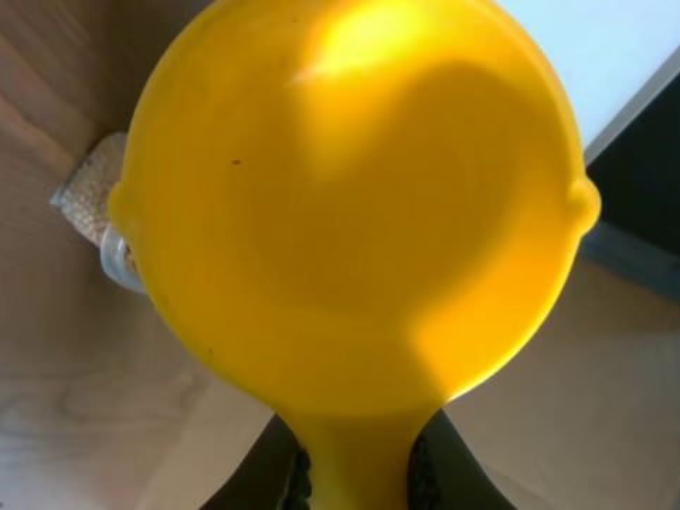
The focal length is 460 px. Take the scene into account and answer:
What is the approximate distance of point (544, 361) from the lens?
28.24 inches

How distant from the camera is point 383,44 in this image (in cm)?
8.1

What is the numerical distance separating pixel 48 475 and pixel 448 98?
0.634 m

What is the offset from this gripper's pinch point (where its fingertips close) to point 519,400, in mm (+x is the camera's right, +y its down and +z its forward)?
(285, 200, 630)

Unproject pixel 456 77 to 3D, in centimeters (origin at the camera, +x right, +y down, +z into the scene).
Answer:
(2.1, -3.3, 8.3)

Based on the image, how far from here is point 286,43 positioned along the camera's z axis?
0.079 metres

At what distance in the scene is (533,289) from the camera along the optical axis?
0.289 ft

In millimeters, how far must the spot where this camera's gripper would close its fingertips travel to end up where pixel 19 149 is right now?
310

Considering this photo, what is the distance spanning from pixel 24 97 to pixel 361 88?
0.289 metres

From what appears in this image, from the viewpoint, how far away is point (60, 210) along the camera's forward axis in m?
0.356

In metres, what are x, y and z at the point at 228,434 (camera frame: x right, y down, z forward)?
(-0.200, 0.324, 0.843)

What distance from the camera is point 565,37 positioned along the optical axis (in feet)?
1.312

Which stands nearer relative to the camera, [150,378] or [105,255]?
[105,255]

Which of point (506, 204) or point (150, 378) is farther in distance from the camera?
point (150, 378)

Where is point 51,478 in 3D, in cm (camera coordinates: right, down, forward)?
(-33.2, 25.7, 54.4)

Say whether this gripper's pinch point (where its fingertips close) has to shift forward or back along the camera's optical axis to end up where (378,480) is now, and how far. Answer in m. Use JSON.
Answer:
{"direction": "back", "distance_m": 0.020}

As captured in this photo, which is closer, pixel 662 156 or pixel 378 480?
pixel 378 480

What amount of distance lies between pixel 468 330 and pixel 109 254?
0.296 meters

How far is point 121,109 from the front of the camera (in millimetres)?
358

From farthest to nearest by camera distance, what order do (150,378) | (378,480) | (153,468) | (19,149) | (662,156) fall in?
(153,468), (150,378), (662,156), (19,149), (378,480)

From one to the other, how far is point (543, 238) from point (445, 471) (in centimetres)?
4.9

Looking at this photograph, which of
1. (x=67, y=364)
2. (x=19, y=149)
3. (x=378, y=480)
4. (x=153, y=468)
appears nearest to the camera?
(x=378, y=480)

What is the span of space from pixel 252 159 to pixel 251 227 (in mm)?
13

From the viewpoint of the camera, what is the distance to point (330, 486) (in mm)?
76

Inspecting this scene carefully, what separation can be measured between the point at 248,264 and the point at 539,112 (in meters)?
0.062

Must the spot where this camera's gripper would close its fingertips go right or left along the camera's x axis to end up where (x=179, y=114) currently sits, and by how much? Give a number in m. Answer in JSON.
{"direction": "left", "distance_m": 0.031}

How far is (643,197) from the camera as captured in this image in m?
0.575
